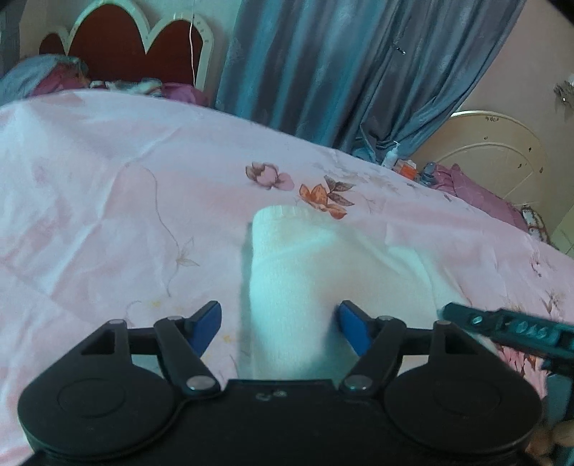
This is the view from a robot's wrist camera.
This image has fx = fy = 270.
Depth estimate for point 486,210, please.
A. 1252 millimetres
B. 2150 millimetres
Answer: A
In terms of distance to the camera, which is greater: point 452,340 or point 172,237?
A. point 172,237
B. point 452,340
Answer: A
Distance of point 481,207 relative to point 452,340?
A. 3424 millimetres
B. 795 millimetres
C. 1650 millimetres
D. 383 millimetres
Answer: C
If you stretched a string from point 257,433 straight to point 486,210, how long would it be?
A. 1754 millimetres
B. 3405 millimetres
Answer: A
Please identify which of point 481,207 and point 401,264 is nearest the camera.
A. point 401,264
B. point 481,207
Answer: A
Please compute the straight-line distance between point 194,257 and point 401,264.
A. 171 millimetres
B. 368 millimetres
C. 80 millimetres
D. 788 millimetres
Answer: A
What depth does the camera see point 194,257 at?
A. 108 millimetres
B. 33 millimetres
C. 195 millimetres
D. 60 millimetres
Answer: C
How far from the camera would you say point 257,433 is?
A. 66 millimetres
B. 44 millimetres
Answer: B
